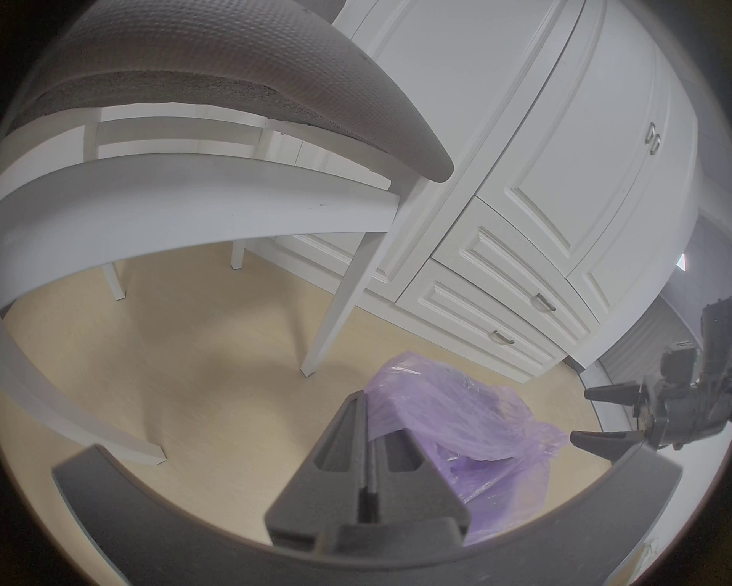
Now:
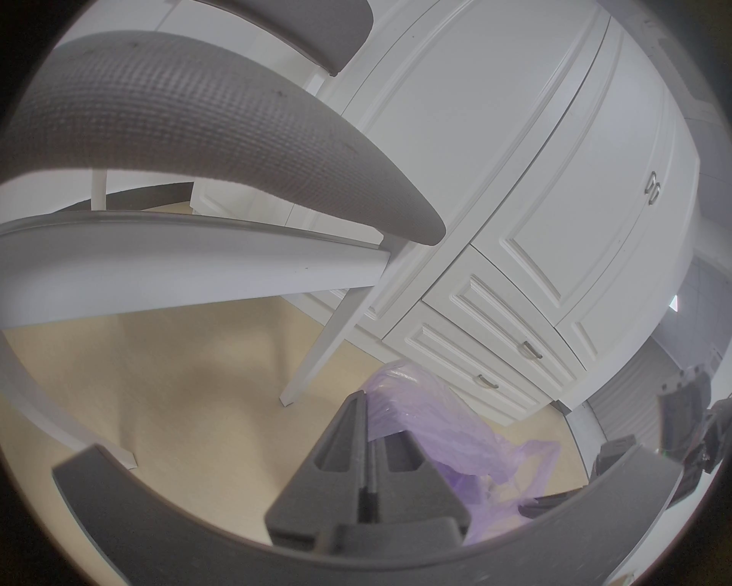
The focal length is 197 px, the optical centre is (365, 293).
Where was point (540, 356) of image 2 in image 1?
[553, 308]
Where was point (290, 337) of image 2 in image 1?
[303, 310]
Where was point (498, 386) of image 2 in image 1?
[513, 341]
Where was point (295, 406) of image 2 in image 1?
[317, 376]
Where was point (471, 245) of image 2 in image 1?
[477, 196]
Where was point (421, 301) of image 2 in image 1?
[431, 259]
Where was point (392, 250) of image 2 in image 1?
[402, 194]
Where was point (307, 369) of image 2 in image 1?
[326, 333]
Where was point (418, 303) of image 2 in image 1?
[428, 261]
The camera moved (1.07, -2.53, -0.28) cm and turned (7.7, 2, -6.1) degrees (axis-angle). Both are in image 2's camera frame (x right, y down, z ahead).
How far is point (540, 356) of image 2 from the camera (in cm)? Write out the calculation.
Same point in image 1: (553, 308)
Lens distortion: too large to triangulate
Estimated depth ≈ 47.8 cm
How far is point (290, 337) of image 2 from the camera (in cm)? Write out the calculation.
Same point in image 1: (303, 310)
Lens distortion: small
With the camera's turn undone = (303, 310) rotated by (-7.7, -2, 6.1) degrees = (291, 330)
Parallax in y = 330 − 337 = -7 px, too small to triangulate
Estimated depth ≈ 51.1 cm
